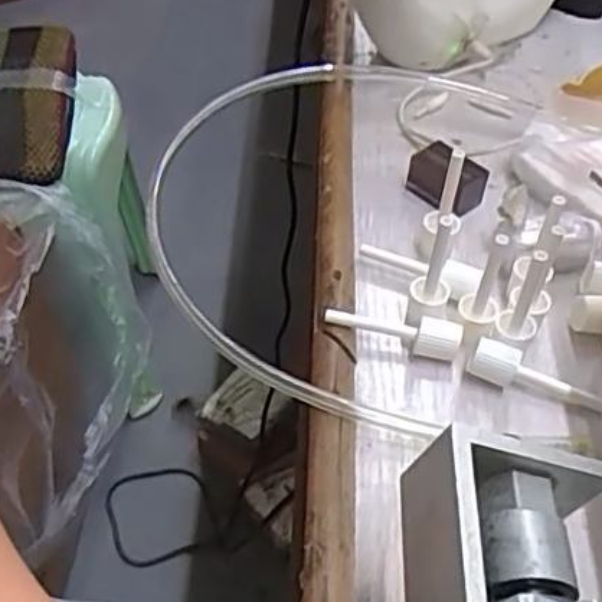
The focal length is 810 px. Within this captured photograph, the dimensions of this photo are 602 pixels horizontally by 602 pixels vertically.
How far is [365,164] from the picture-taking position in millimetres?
506

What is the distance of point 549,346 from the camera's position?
1.344ft

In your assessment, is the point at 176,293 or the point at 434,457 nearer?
the point at 434,457

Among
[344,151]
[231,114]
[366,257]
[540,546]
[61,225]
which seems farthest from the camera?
[231,114]

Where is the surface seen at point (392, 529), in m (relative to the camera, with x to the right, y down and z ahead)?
(0.038, 0.094, 0.332)

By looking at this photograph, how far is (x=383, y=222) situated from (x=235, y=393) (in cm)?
70.5

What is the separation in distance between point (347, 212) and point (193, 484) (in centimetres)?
78.4

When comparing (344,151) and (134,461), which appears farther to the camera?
(134,461)

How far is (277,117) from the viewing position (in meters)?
1.579

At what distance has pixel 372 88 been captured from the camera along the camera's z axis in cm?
54.7

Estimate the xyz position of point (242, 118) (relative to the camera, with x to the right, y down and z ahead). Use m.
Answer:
(-0.116, -0.356, 1.621)

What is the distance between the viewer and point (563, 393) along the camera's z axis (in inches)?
14.98

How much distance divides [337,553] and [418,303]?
135mm

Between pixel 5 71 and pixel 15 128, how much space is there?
0.393 ft

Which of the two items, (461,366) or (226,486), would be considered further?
(226,486)

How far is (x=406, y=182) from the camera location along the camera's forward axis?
48.5 cm

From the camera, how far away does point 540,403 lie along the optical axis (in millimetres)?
384

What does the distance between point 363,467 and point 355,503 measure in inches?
0.77

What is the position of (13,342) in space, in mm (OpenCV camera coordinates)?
(-262, 38, 726)

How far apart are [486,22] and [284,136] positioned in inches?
42.33

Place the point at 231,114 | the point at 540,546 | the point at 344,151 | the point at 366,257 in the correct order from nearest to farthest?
the point at 540,546 < the point at 366,257 < the point at 344,151 < the point at 231,114

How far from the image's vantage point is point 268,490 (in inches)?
42.91

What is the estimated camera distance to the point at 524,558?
9.57 inches
